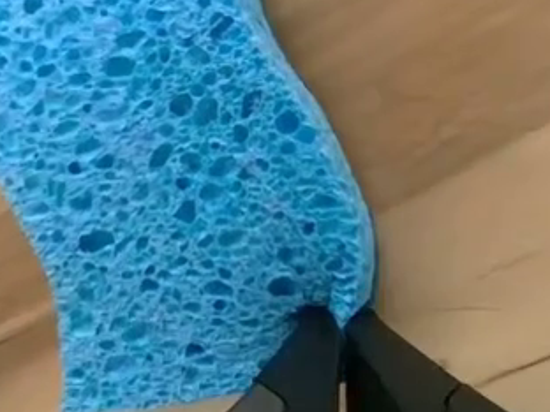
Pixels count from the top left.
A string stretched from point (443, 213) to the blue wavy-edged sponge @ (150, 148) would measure 5.7 centimeters.
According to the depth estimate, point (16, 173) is 11.2 centimeters from the camera.
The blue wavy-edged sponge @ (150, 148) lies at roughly 10.7 centimeters from the camera.
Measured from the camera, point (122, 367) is 11.4 centimeters away.
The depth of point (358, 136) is 11.2 centimeters.
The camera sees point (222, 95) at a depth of 10.3 centimeters.
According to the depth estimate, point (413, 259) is 11.2 centimeters from the camera.
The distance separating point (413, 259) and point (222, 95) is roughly 4.8 centimeters.
